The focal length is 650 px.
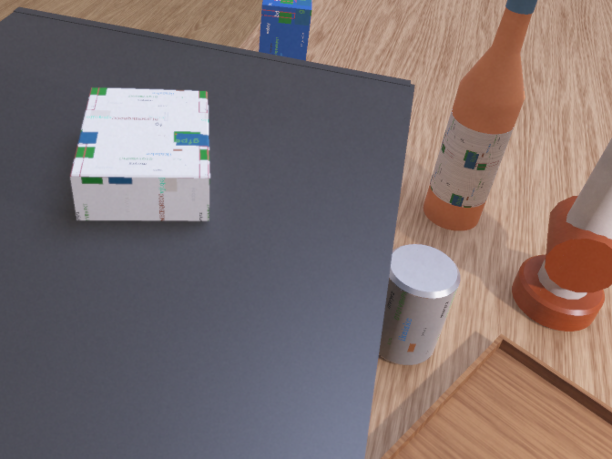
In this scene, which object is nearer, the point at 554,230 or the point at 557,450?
the point at 557,450

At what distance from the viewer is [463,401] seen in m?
0.65

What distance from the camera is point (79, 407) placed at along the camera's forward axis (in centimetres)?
25.2

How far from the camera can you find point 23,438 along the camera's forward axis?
239 mm

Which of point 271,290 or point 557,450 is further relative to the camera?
point 557,450

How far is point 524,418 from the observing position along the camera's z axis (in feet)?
2.12

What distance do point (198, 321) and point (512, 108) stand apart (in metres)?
0.56

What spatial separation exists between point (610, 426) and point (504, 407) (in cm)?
10.5

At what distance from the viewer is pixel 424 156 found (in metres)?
0.98

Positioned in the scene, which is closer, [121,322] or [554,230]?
[121,322]

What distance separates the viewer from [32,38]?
0.47 meters

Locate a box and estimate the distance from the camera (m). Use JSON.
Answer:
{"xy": [143, 156], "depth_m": 0.330}

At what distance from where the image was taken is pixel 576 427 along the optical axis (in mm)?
645

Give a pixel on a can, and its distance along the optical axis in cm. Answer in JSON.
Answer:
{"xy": [416, 302], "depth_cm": 61.6}

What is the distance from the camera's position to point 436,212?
85.5 centimetres

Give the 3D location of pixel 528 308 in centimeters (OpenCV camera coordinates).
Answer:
(25.2, 8.9, 74.6)

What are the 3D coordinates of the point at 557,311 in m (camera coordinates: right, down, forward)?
(0.277, 0.090, 0.724)

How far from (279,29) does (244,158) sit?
458 millimetres

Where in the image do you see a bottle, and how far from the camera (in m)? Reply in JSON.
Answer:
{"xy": [480, 126], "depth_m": 0.757}

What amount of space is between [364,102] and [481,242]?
44.5cm
